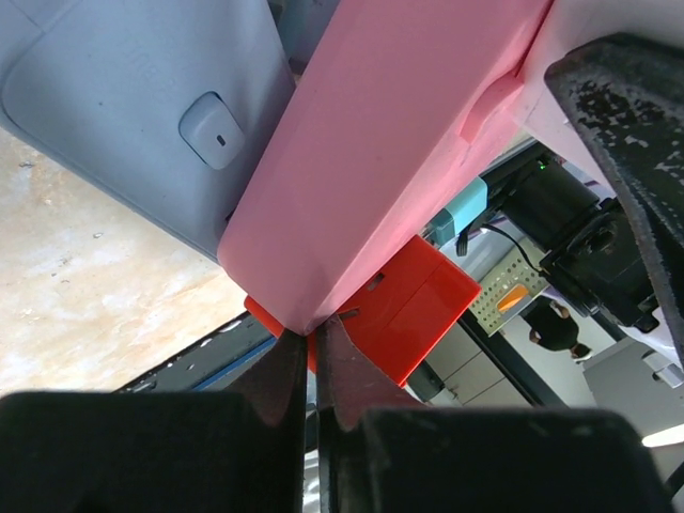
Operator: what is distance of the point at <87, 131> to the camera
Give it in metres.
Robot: The camera is 0.067 metres from the point at <87, 131>.
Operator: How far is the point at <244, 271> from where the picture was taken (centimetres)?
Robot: It's about 11.2 centimetres away.
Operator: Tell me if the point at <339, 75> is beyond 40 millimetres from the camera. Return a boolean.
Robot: true
